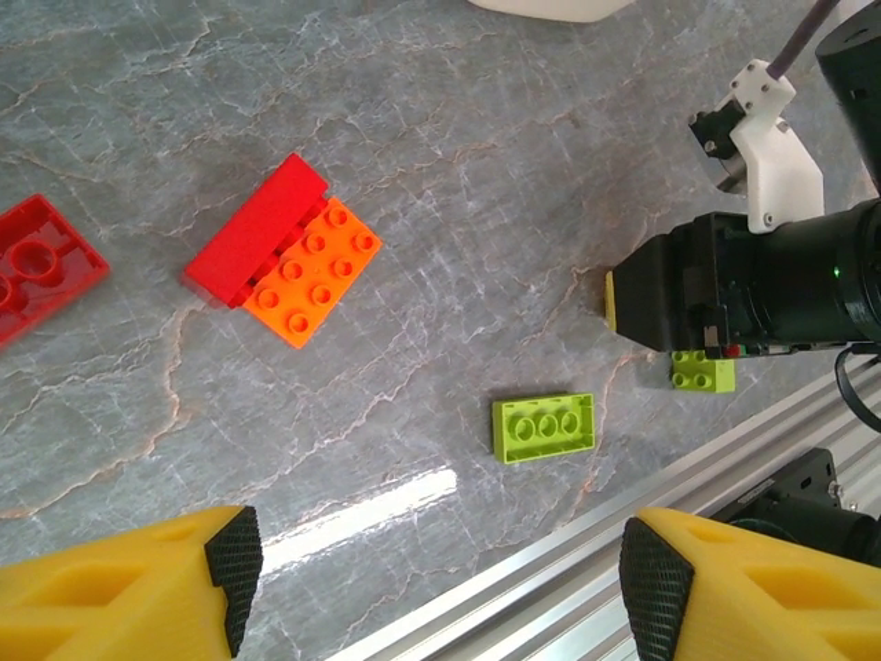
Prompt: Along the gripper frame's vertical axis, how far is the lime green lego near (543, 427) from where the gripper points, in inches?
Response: 4.2 down

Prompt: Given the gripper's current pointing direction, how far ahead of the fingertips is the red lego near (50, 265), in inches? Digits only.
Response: 4.1

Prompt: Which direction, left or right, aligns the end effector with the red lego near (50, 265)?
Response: left

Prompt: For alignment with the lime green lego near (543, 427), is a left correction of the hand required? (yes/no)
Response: no

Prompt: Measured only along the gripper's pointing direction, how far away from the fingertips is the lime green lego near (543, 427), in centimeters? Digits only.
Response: 17.8

